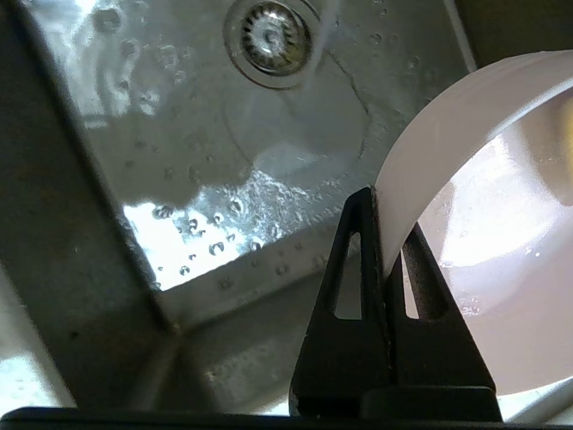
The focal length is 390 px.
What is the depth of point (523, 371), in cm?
16.0
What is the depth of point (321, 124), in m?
0.476
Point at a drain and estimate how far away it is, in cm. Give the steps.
Location: (272, 27)
Endpoints: (226, 44), (311, 44)
Apparent size = 311 − 226 = 85 px
True size ≈ 10.0 cm
Distance from the camera = focal length × true size / apparent size = 390 × 10.0 / 85 = 45.9 cm
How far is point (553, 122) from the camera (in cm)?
15.3
